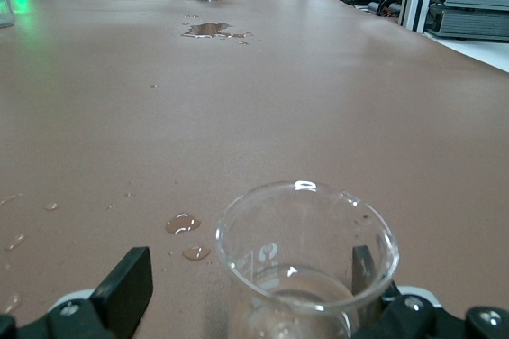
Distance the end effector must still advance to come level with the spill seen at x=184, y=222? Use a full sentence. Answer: Projected onto the approach axis, the distance from the fingertips to the spill seen at x=184, y=222 comes to 1.0 inches.
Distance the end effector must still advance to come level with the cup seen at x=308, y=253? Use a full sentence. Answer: Projected onto the approach axis, the distance from the fingertips to the cup seen at x=308, y=253 comes to 0.4 inches.
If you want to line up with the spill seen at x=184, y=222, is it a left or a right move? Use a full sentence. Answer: To bring the tool in line with the spill seen at x=184, y=222, nudge it left.
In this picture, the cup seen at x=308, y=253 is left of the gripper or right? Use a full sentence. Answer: Relative to my fingers, the cup seen at x=308, y=253 is on my right.
